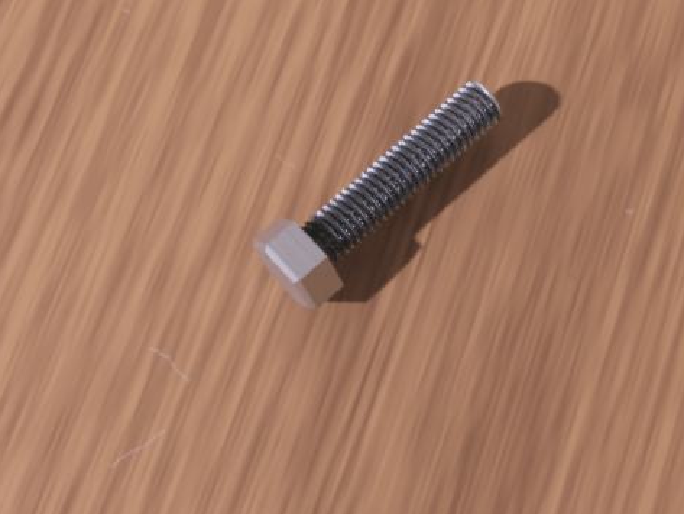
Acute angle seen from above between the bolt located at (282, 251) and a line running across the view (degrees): 42
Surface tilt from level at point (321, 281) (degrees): 60
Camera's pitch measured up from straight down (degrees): 16
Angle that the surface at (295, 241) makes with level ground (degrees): 0
